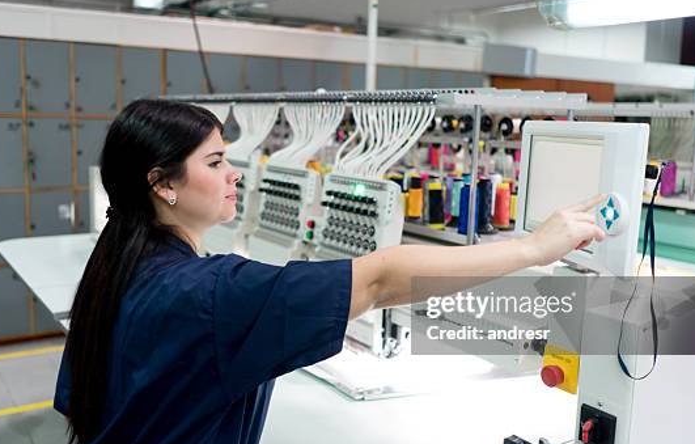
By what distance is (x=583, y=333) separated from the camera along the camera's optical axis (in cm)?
132

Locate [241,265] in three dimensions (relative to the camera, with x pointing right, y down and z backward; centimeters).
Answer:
(-15, 6, -100)

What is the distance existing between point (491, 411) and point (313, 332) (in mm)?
1085

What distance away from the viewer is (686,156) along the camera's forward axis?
6.03 m

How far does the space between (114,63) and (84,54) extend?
0.73 ft

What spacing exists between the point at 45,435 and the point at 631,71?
19.8 ft

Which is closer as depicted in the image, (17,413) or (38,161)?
(17,413)

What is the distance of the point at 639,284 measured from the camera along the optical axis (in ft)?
4.20

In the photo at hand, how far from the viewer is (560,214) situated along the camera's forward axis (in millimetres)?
1094

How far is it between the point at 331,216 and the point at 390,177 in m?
0.24

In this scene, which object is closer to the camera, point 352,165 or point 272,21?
point 352,165

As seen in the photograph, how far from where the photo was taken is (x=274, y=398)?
6.32 ft

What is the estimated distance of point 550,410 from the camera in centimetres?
195

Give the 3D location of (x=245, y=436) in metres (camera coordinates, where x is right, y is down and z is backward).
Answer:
(-0.18, 0.37, -1.19)

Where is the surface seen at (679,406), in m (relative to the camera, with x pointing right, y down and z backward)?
(0.63, 0.35, -1.33)

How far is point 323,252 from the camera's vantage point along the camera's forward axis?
2303 millimetres

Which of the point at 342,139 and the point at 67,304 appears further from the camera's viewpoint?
the point at 342,139

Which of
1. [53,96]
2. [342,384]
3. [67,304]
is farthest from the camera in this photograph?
[53,96]

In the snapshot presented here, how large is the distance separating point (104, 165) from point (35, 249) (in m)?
2.93

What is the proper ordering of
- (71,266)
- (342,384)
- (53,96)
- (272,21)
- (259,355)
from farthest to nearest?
(272,21) → (53,96) → (71,266) → (342,384) → (259,355)

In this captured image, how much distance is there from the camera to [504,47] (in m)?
6.68

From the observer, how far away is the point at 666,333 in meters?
1.29

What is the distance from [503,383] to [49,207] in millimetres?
3985
